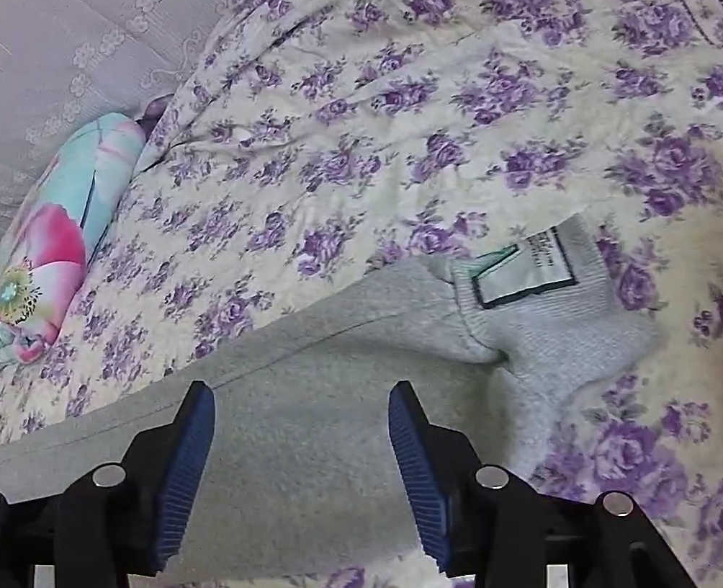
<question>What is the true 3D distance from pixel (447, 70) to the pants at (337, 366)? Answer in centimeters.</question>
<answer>Approx. 26.7 cm</answer>
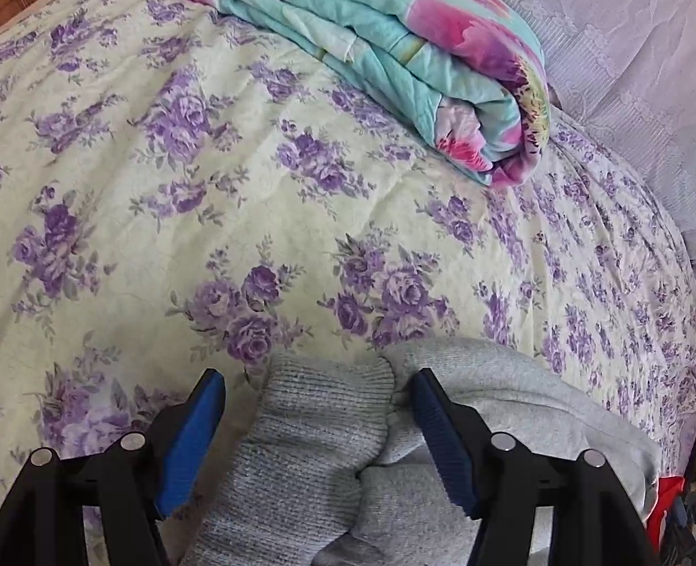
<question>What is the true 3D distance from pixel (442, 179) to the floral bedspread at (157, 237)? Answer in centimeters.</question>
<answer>Approx. 20.2 cm</answer>
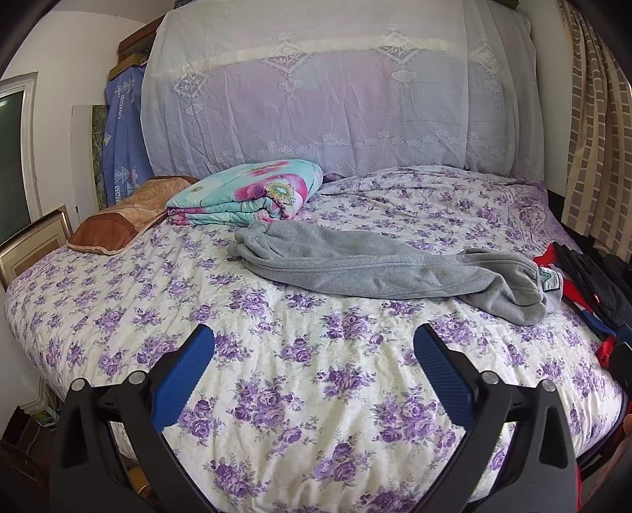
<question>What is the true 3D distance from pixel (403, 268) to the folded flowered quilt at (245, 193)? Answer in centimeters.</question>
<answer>Approx. 45.7 cm</answer>
